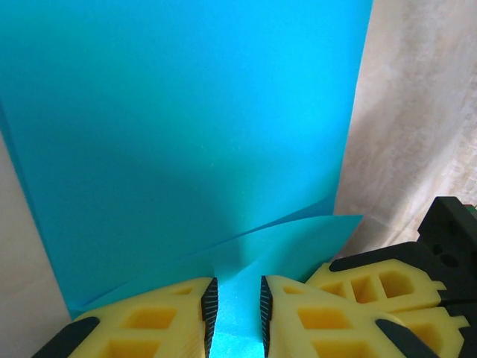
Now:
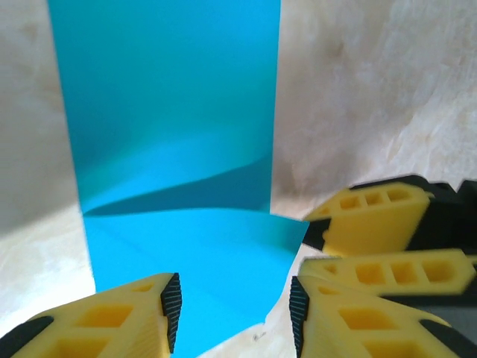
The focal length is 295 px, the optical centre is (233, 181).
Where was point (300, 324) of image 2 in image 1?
on the gripper
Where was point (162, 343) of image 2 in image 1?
on the gripper
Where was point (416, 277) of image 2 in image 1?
moved
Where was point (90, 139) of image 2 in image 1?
[33, 101]
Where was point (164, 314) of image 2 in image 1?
on the gripper
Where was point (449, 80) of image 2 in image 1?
out of view
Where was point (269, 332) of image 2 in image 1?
hidden
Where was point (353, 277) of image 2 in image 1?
moved
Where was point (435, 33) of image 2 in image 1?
out of view
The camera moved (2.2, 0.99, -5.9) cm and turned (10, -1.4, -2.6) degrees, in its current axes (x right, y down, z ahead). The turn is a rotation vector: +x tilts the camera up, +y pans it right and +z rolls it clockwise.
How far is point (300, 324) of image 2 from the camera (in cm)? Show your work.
In image 1: it moves with the camera, so can't triangulate
Depth ~ 9.0 cm
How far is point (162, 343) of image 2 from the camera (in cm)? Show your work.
In image 1: it moves with the camera, so can't triangulate
Depth ~ 8.1 cm
